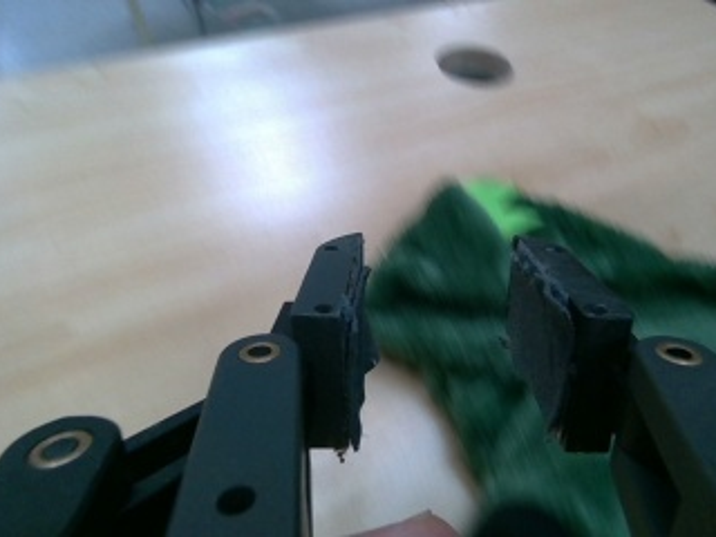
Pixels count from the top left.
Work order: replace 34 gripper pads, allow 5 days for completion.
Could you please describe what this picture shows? A black two-jawed gripper is held over a light wooden table, with a crumpled dark green cloth lying beneath it.
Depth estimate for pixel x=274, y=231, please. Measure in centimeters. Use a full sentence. Along the camera's viewing axis, pixel x=274, y=231 is 21.1cm out.
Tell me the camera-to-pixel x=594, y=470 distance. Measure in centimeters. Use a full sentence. Along the camera's viewing axis, pixel x=594, y=470 is 14.3cm out.
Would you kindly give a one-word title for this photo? Gripper
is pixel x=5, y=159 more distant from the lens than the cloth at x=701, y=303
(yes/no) yes
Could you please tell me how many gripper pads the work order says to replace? The work order says to replace 34 gripper pads.
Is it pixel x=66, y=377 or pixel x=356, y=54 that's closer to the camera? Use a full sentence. Measured from the camera, the closer of pixel x=66, y=377 and pixel x=356, y=54 is pixel x=66, y=377.
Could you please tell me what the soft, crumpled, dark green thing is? It is a piece of fabric, like a cloth or towel.
